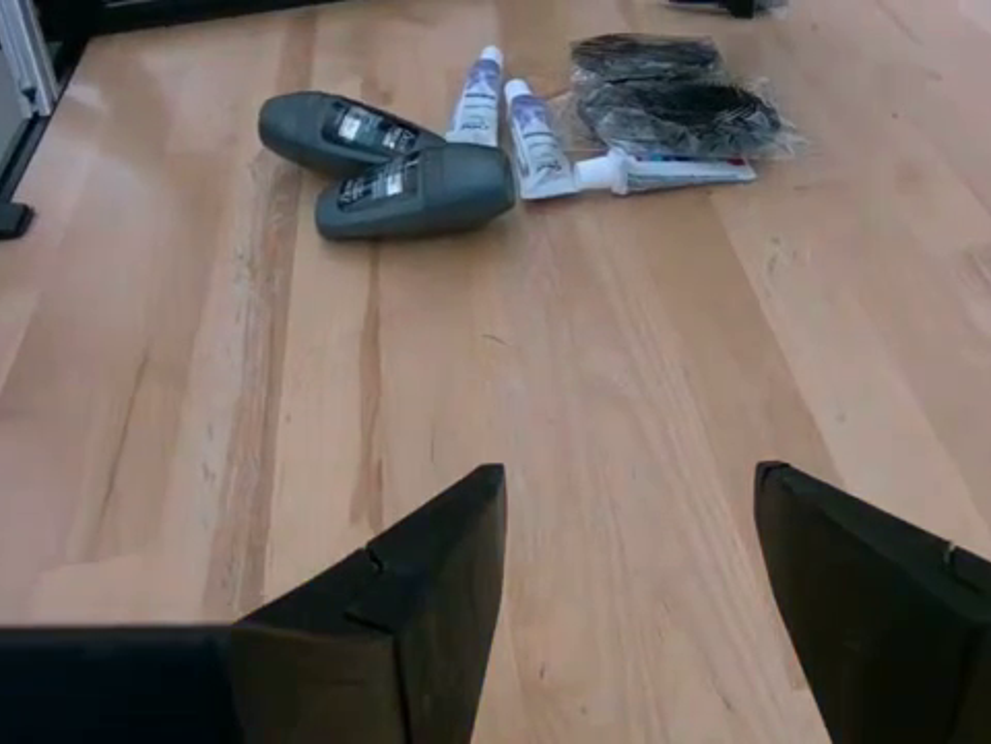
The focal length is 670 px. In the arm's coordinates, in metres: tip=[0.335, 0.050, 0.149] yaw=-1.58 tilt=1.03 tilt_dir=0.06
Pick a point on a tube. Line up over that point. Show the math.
Tube: pixel (541, 158)
Spot straight below the gripper: (642, 708)
Error right in the image ≈ -0.040 m
Error up in the image ≈ 0.284 m
Image right, in the arm's axes = (cos(yaw), sin(yaw)) = (cos(-1.58), sin(-1.58)) = (-0.009, -1.000)
Image up, in the arm's axes = (-sin(yaw), cos(yaw)) = (1.000, -0.009)
Move = error right × image right + error up × image up = -0.040 × (-0.009, -1.000) + 0.284 × (1.000, -0.009) = (0.284, 0.037) m
New position = tip + move = (0.335, 0.050) + (0.284, 0.037) = (0.619, 0.087) m
Length of the move = √(0.284² + 0.037²) = 0.286 m
Lined up before the move (within 0.02 m)? 0.286 ≥ 0.02, so no
